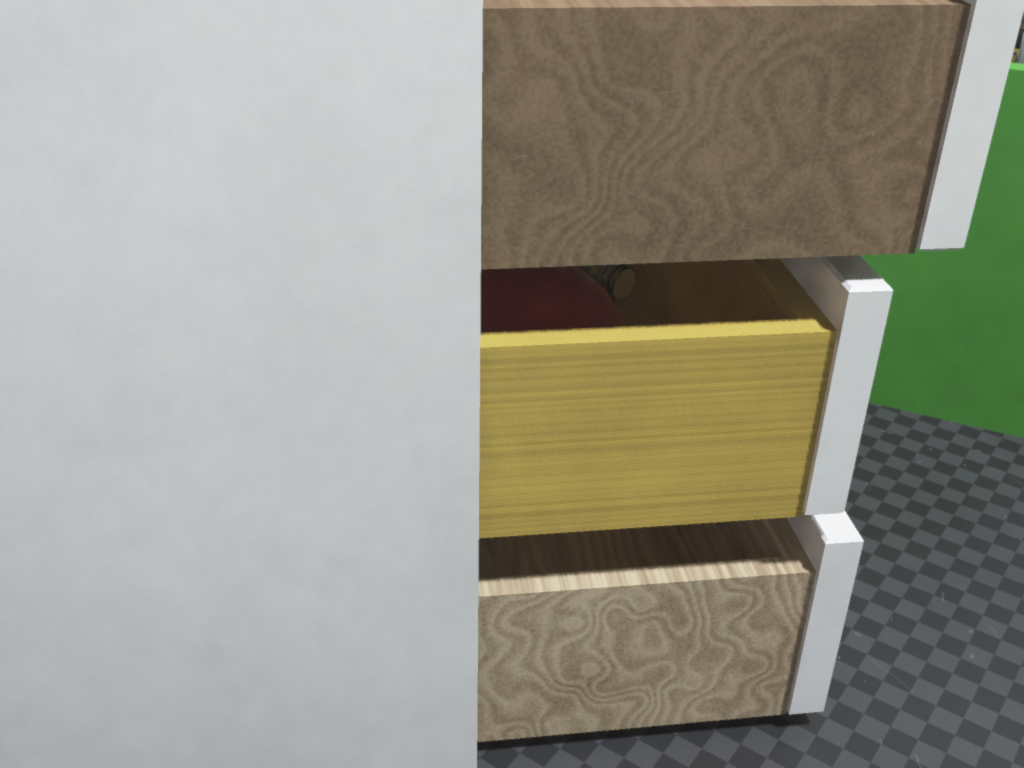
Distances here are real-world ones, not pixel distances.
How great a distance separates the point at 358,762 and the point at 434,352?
5.71 inches

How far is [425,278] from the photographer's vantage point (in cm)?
25.8

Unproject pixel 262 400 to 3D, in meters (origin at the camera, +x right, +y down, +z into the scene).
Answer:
(-0.061, 0.004, 0.269)

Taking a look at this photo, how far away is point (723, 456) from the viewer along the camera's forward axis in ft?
1.023

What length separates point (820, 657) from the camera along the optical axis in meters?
0.357

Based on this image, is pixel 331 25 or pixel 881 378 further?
pixel 881 378

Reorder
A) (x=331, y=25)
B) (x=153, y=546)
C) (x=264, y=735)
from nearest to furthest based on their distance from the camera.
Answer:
(x=331, y=25) < (x=153, y=546) < (x=264, y=735)

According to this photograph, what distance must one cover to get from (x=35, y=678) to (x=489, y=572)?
0.172m

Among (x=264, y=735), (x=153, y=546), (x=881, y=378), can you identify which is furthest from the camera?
(x=881, y=378)

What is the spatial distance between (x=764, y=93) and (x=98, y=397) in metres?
0.172

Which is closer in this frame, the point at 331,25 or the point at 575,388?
the point at 331,25

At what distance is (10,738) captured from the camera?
12.42 inches

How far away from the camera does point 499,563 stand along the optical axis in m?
0.430

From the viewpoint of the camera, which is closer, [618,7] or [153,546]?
[618,7]

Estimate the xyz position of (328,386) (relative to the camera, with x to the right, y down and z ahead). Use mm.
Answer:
(-45, 1, 270)

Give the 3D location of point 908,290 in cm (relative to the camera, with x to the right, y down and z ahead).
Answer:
(18.6, -4.4, 52.0)

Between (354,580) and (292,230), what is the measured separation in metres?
0.103

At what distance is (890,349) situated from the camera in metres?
0.538

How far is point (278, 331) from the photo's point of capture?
0.854 feet

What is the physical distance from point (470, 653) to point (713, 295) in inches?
5.67

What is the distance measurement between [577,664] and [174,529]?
133 millimetres

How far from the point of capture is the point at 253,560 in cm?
29.4

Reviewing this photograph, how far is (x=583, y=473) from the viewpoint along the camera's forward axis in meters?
0.308
